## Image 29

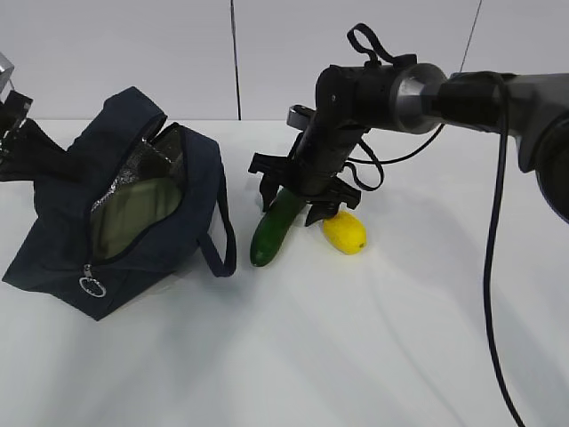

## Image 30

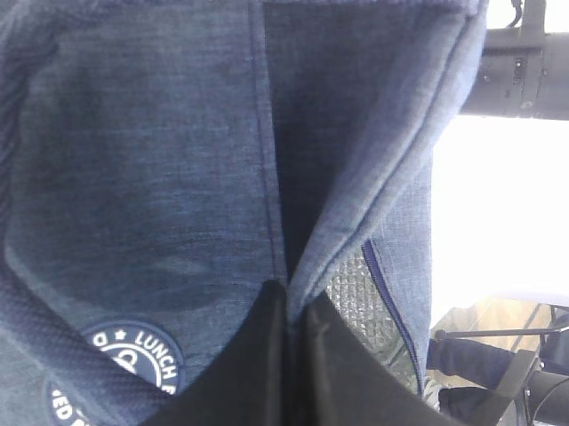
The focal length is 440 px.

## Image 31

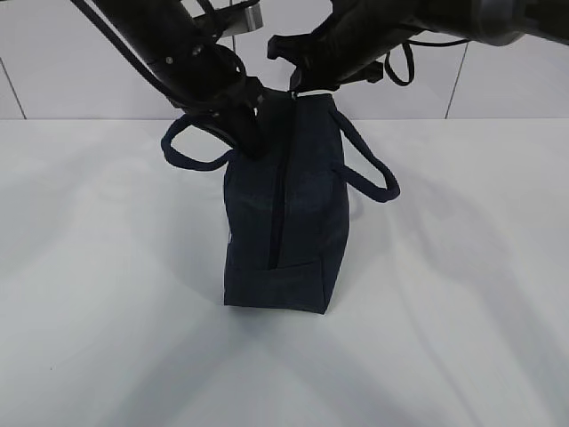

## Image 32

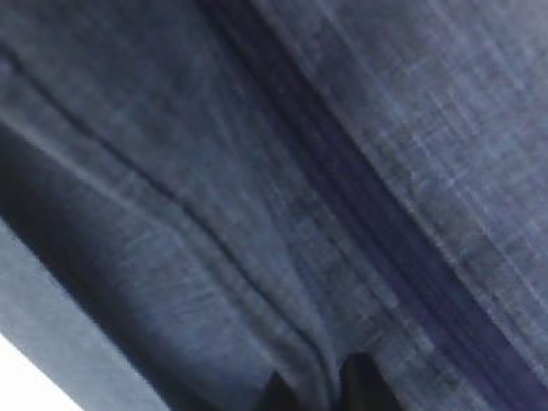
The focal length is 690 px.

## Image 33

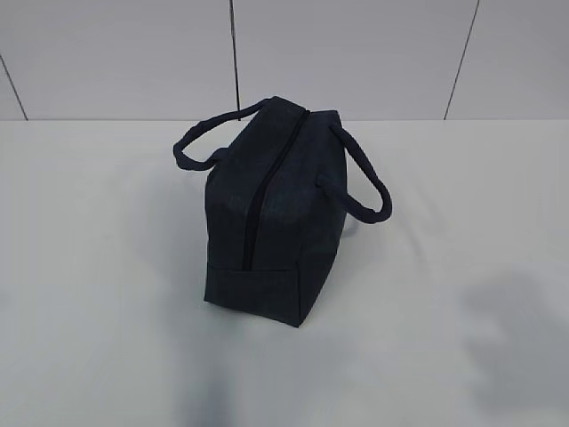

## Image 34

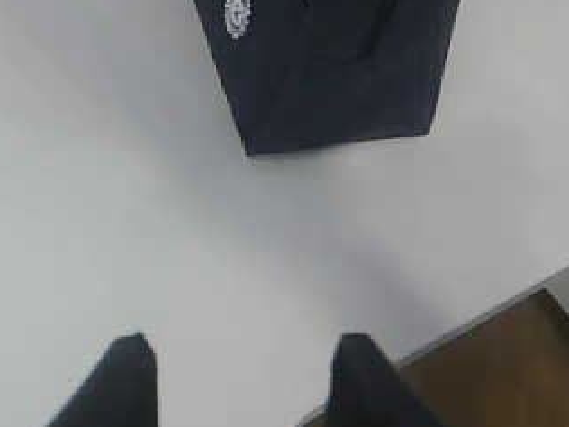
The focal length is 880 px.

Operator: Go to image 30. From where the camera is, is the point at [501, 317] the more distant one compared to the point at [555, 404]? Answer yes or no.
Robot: yes
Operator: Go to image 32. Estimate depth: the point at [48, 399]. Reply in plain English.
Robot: Around 0.272 m.
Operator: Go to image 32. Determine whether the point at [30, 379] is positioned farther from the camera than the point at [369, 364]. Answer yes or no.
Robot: yes
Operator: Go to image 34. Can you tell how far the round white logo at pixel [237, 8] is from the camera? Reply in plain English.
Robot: Maybe 0.516 m.
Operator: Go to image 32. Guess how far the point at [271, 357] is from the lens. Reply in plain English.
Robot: Approximately 0.103 m.
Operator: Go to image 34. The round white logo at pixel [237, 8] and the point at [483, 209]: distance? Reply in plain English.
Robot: My estimate is 0.188 m.
